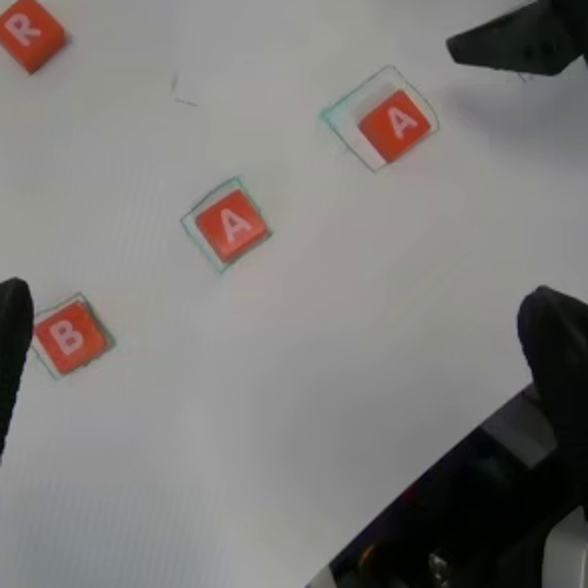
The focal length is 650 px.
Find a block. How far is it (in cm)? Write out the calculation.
Pixel: (29, 33)
Edges: (7, 10), (51, 54)
Apparent size = √((51 − 7)² + (54 − 10)²) = 62 px
Real size ≈ 3.3 cm
Depth = focal length × real size ÷ apparent size = 650 × 3.3 ÷ 62 = 34.6 cm
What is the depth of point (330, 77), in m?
0.39
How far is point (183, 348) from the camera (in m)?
0.37
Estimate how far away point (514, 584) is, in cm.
37.7
